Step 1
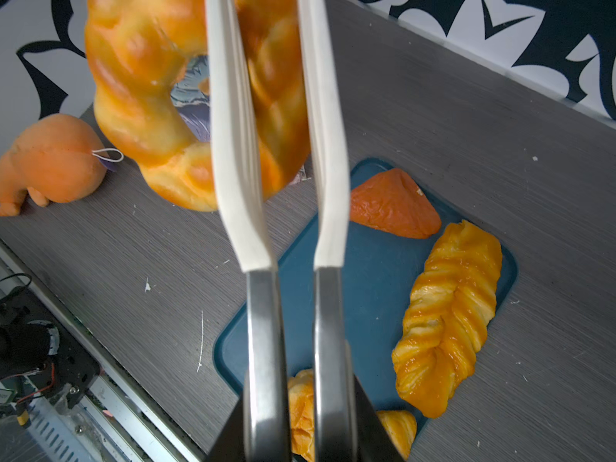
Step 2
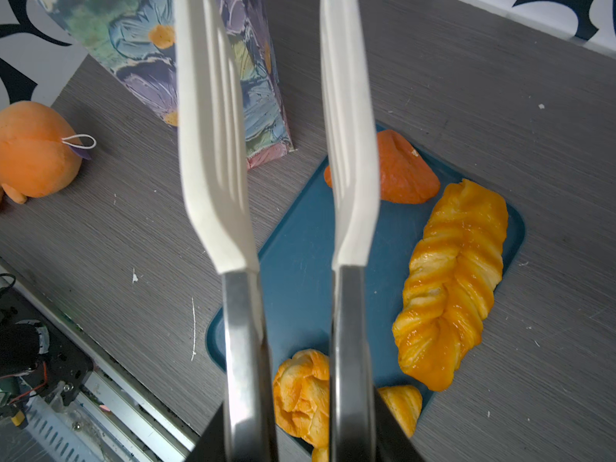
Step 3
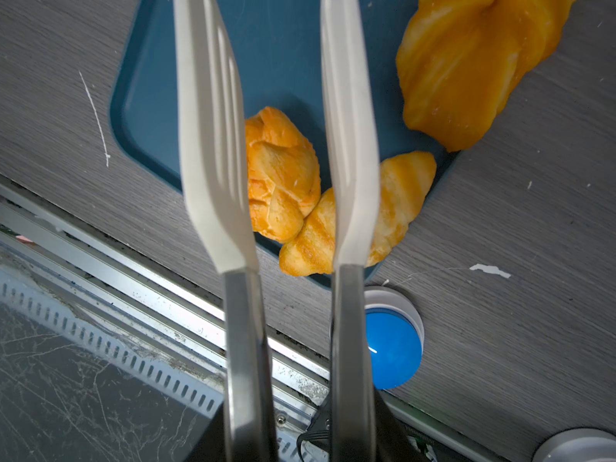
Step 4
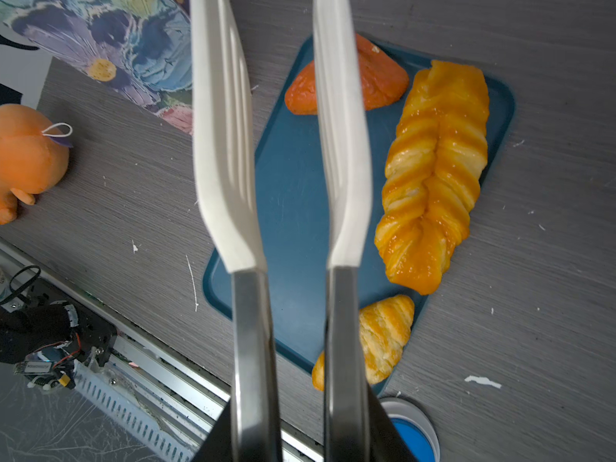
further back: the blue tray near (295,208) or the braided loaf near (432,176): The blue tray
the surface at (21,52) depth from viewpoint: 49 centimeters
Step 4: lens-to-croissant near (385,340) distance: 27 centimeters
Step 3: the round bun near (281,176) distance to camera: 18 centimeters
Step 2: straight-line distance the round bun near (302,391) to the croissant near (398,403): 11 centimeters
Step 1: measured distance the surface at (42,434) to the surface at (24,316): 16 centimeters
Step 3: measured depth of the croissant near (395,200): 18 centimeters
